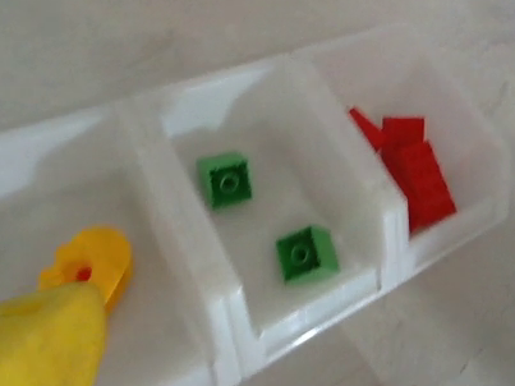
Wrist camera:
Query: left/right distance from the fingertips to the green lego at (306,252)
(in cm) No need to be exact.
Result: 1cm to the left
Query: how far ahead along the gripper direction is the green lego at (306,252)
(in cm) No need to be exact.
Result: 21cm
